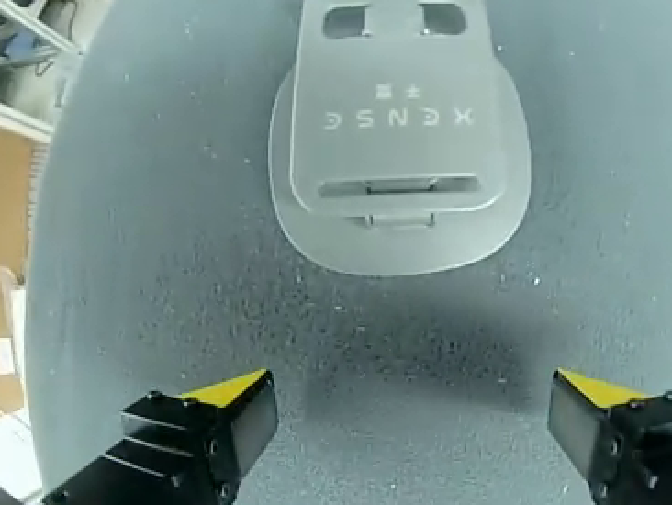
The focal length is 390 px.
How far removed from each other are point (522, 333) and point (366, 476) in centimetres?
7.3

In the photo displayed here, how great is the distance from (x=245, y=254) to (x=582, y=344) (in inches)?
4.62

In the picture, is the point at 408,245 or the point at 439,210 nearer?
the point at 439,210

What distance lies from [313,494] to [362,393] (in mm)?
46

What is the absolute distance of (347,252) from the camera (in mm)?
120

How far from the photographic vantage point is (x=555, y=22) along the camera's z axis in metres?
0.112

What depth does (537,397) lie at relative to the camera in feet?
0.357

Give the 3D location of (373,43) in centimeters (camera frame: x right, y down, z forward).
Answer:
(0.9, -6.2, 10.3)

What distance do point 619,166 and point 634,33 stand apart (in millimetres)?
66

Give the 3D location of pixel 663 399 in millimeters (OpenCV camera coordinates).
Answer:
(72, 35, 59)

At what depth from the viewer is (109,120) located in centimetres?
14.1

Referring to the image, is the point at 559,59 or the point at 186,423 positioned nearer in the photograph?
the point at 186,423

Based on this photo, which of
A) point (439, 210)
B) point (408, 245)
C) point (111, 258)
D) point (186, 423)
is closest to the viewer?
point (186, 423)

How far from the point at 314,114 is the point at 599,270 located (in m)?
0.104

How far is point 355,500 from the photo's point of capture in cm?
11.8

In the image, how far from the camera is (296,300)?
123mm

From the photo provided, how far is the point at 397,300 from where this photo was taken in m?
0.118

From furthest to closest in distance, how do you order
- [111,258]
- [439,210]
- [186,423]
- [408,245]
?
[111,258] > [408,245] > [439,210] > [186,423]

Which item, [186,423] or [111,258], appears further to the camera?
[111,258]

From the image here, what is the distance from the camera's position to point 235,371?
0.126m

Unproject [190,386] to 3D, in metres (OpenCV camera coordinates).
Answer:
(-0.056, 0.048, 0.130)

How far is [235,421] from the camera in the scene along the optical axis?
8.5 cm

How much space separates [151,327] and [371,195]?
9.7cm
